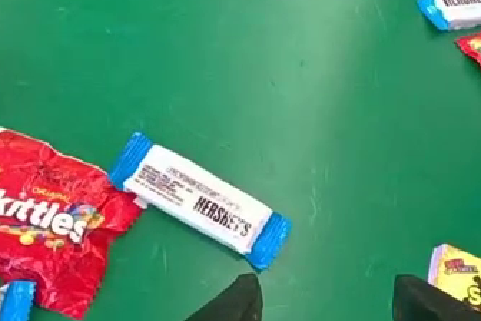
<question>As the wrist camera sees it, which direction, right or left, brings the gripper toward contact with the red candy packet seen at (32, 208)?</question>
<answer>left</answer>
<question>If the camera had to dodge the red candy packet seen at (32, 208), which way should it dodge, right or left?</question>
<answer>right</answer>
